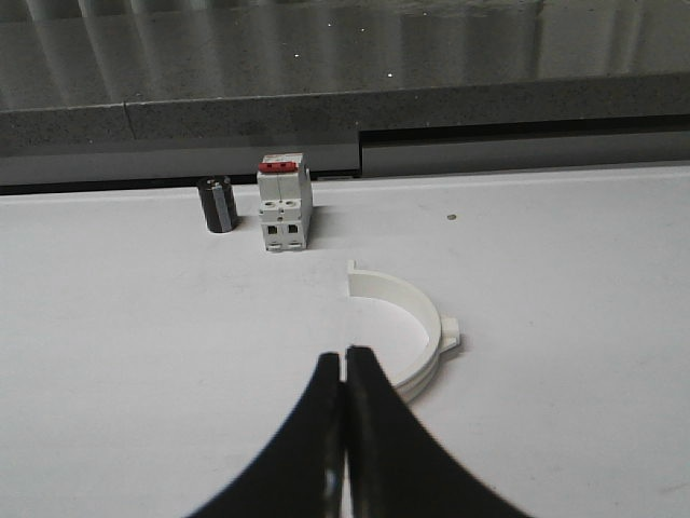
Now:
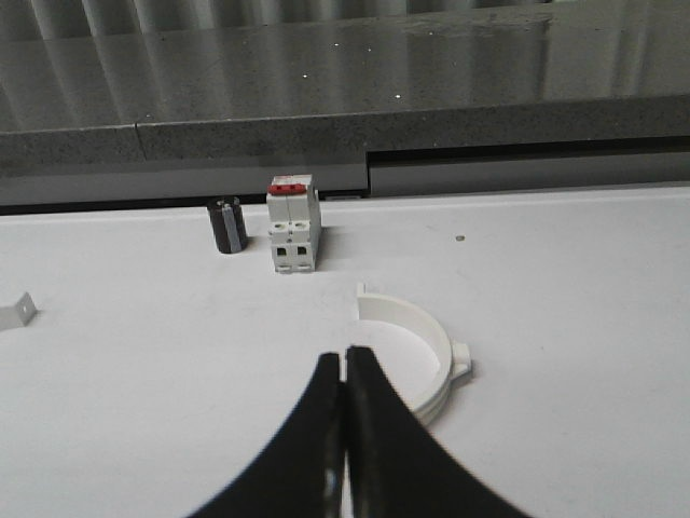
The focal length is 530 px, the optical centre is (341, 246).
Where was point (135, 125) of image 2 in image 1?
[124, 104]
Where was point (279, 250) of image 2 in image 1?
[270, 229]
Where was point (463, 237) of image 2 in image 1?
[454, 216]
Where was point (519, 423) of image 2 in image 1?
[507, 395]
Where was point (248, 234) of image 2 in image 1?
[239, 213]
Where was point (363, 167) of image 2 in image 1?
[355, 147]
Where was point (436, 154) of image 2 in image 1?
[428, 134]
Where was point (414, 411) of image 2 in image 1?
[402, 383]
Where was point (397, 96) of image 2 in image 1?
[389, 75]
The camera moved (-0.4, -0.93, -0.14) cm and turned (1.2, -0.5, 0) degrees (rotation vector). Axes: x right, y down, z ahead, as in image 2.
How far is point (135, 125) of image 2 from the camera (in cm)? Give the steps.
Same point in image 1: (124, 104)
Lens distortion: small
Corrected for the turn = (124, 104) rotated by (-1.2, 0.5, 0) degrees = (131, 116)
Shift in y = 116 - 125 = -9 px, too small to triangulate
Depth by eye ~ 53.4 cm
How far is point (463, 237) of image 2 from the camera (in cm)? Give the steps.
Same point in image 1: (454, 216)
Lens distortion: small
Corrected for the turn = (454, 216) rotated by (-1.2, 0.5, 0) degrees = (459, 227)
Shift in y = 227 - 237 = -10 px
Pixels from centre = 227 - 246 = -19 px
Depth = (focal length * move down - pixels from centre * move ahead) / shift = (530 * (-0.93) - (-19) * (-0.14)) / (-10) = (-492.9 - 2.66) / (-10) = -495.56 / (-10) = 49.6 cm
